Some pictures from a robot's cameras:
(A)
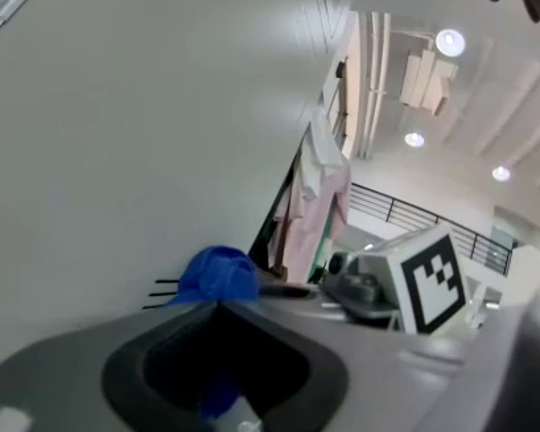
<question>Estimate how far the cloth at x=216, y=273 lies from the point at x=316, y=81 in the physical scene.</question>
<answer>249 millimeters</answer>
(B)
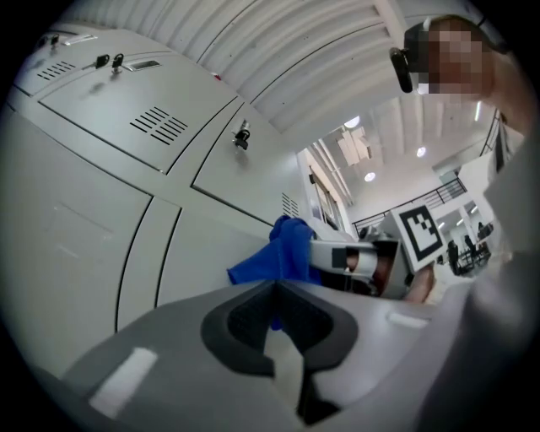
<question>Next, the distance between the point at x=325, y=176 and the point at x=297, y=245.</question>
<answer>5127 millimeters</answer>
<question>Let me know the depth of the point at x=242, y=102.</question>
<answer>333 millimeters</answer>
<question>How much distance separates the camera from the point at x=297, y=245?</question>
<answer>120 millimeters</answer>
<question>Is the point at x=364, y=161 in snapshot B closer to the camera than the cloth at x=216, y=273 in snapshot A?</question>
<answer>no</answer>
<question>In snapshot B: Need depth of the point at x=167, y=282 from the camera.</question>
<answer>85 millimeters</answer>
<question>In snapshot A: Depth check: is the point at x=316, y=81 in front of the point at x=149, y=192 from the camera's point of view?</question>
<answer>no</answer>
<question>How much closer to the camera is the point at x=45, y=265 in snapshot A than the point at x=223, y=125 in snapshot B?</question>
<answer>172 millimeters</answer>
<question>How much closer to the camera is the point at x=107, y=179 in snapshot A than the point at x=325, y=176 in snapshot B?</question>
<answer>4510 millimeters</answer>
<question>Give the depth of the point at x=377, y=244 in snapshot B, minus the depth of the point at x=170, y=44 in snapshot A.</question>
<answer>38 millimeters</answer>
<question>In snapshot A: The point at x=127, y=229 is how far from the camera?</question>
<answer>80 millimeters</answer>
